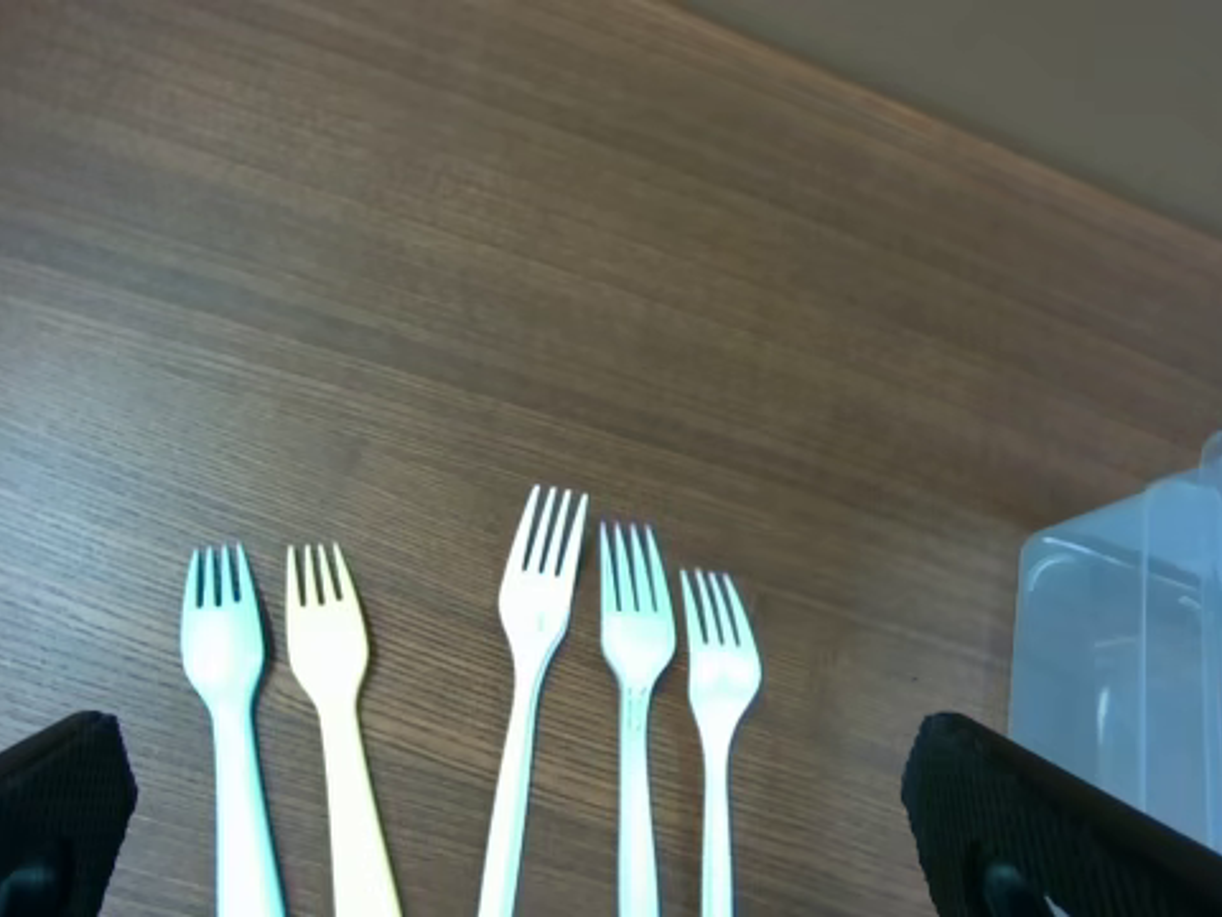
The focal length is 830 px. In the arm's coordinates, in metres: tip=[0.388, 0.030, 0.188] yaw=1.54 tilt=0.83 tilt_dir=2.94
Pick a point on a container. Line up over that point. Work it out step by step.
Container: at (1177, 587)
Going straight down, the gripper lands at: (409, 760)
Offset right in the picture ≈ 0.246 m
Offset up in the picture ≈ 0.056 m
Picture right, in the arm's axes = (cos(yaw), sin(yaw)) = (cos(1.54), sin(1.54)) = (0.031, 1.000)
Picture up, in the arm's axes = (-sin(yaw), cos(yaw)) = (-1.000, 0.031)
Move = offset right * picture right + offset up * picture up = 0.246 * (0.031, 1.000) + 0.056 * (-1.000, 0.031) = (-0.048, 0.248) m
New position = tip + move = (0.388, 0.030) + (-0.048, 0.248) = (0.340, 0.278) m
Distance to move = sqrt((-0.048)^2 + 0.248^2) = 0.253 m
Lined up before moving (within 0.02 m)? 0.253 >= 0.02, so no
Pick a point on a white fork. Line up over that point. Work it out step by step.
White fork: at (538, 582)
Going straight down, the gripper lands at: (409, 760)
Offset right in the picture ≈ 0.044 m
Offset up in the picture ≈ 0.063 m
Picture right, in the arm's axes = (cos(yaw), sin(yaw)) = (cos(1.54), sin(1.54)) = (0.031, 1.000)
Picture up, in the arm's axes = (-sin(yaw), cos(yaw)) = (-1.000, 0.031)
Move = offset right * picture right + offset up * picture up = 0.044 * (0.031, 1.000) + 0.063 * (-1.000, 0.031) = (-0.062, 0.046) m
New position = tip + move = (0.388, 0.030) + (-0.062, 0.046) = (0.326, 0.076) m
Distance to move = sqrt((-0.062)^2 + 0.046^2) = 0.077 m
Lined up before moving (within 0.02 m)? 0.077 >= 0.02, so no
